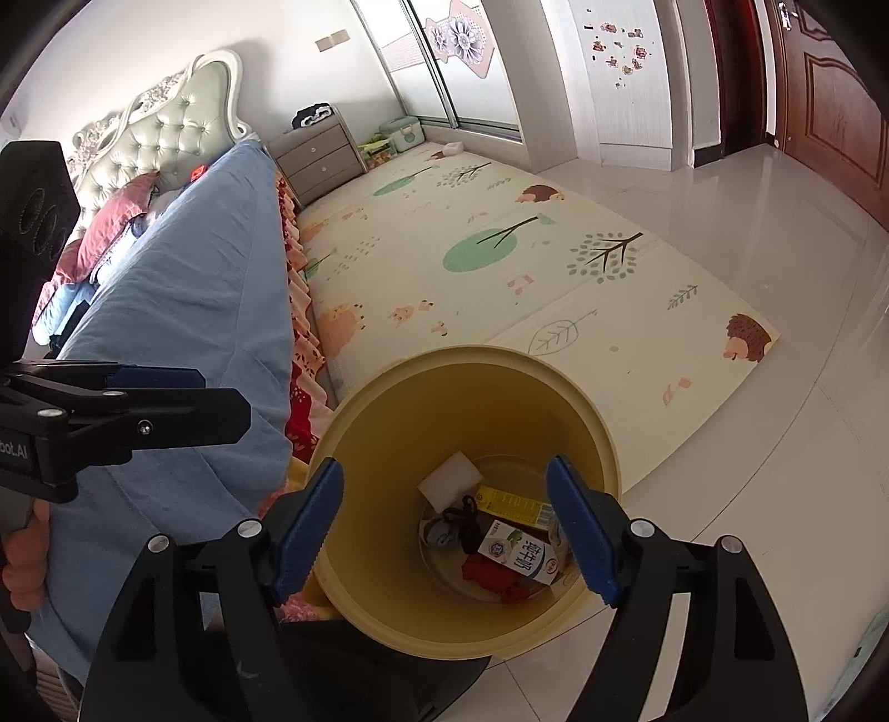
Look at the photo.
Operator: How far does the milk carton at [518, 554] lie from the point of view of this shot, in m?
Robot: 0.403 m
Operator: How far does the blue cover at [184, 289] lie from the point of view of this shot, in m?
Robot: 0.306 m
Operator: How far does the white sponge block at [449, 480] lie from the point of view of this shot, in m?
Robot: 0.468 m
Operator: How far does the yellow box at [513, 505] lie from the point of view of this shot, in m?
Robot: 0.442 m
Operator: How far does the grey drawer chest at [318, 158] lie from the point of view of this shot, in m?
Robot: 1.452 m
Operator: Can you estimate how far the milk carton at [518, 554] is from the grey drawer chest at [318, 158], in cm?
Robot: 188.7 cm
